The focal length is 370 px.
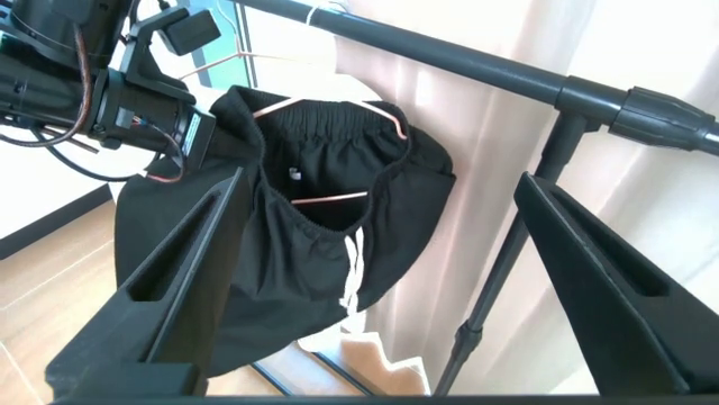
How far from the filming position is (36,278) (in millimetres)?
1428

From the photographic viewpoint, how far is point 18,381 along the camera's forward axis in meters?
1.146

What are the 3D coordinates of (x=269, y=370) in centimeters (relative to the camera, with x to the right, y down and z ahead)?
(-30.7, 59.6, 127.8)

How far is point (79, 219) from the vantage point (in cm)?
166.5

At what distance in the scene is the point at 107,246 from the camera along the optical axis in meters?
1.555

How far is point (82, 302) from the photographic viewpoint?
1370mm

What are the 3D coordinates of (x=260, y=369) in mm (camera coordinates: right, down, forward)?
(-335, 586, 1264)

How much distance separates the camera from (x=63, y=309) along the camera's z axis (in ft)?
4.389

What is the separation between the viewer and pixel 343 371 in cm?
127.3

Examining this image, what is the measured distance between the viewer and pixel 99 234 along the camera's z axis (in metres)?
1.609

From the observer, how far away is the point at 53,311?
133.5 centimetres

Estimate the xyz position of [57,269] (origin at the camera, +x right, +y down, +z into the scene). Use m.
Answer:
(-1.228, 0.272, 1.465)
